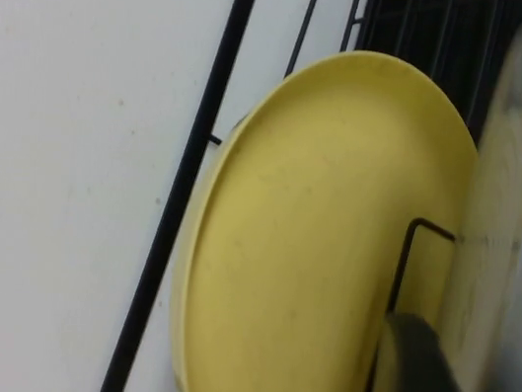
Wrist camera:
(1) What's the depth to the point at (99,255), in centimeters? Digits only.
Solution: 28.2
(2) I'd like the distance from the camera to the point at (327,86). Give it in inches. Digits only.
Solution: 9.1
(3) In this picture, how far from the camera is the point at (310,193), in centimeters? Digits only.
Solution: 24.7
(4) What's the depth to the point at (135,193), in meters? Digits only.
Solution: 0.293
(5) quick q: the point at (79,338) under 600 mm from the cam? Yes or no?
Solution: yes
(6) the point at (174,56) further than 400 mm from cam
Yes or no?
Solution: no
